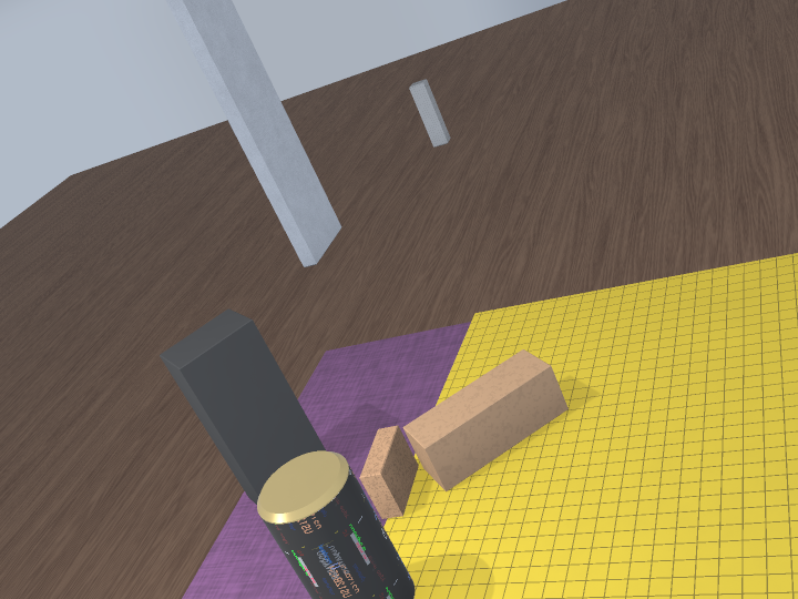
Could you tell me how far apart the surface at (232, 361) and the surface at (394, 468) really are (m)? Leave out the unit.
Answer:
0.16
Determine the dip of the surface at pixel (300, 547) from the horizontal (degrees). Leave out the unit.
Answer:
90
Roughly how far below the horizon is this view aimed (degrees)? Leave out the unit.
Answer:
25
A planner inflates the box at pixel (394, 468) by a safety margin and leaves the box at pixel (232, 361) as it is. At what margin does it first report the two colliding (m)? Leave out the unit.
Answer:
0.07
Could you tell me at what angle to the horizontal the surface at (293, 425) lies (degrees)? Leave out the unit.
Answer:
90
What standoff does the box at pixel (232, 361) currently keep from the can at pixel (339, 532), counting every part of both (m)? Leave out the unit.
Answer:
0.14
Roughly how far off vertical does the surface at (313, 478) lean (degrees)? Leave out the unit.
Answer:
90
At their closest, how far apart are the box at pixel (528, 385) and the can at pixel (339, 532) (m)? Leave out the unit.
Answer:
0.08
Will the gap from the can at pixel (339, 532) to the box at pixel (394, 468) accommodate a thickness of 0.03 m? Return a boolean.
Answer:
True
